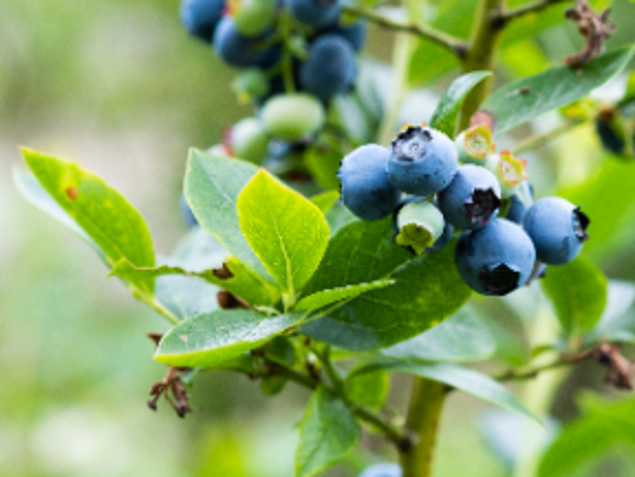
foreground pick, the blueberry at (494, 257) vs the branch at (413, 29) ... blueberry
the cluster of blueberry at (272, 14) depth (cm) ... 28.7
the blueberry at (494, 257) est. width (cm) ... 1.3
